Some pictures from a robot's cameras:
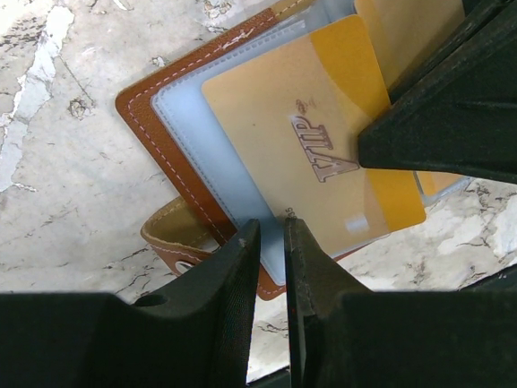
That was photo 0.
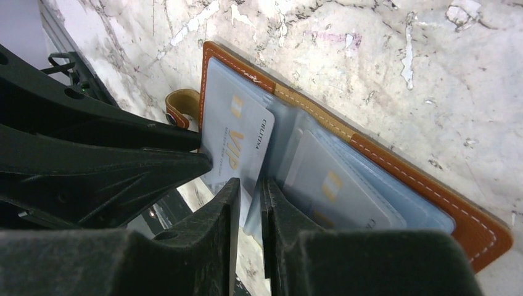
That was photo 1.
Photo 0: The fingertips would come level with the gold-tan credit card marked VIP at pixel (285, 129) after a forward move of 1.6cm.
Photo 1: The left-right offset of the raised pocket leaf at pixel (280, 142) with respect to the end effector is 1.5cm right.
